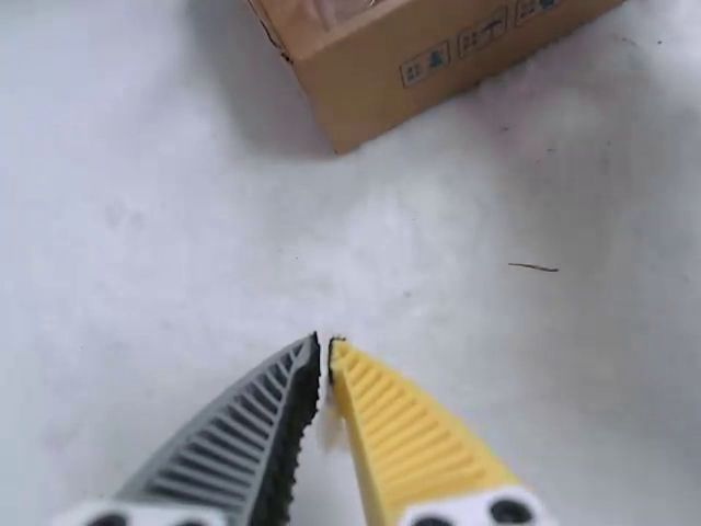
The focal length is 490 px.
<question>Compute the depth of the tabletop at <164, 219> in camera coordinates.
A: 32.1 centimetres
B: 50.5 centimetres
C: 20.4 centimetres</question>
<answer>C</answer>
<question>Report the depth value at the spot at pixel <625, 309>.
A: 14.5 centimetres
B: 24.5 centimetres</question>
<answer>A</answer>
<question>Tell me the distance from the viewpoint to the spot at pixel <541, 246>.
A: 15.8 centimetres
B: 10.2 centimetres</question>
<answer>A</answer>
<question>Check: the spot at pixel <548, 389> nearer than 7 centimetres to camera?
A: No
B: Yes</question>
<answer>A</answer>
